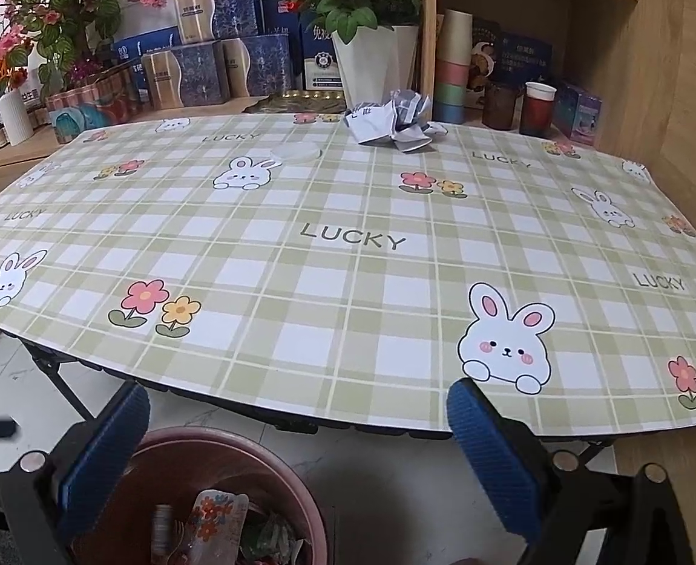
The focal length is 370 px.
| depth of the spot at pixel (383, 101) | 652 millimeters. |
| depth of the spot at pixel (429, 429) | 196 millimeters. |
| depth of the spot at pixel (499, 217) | 366 millimeters. |
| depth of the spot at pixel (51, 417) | 630 millimeters. |
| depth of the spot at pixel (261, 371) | 222 millimeters. |
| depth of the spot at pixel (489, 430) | 87 millimeters. |
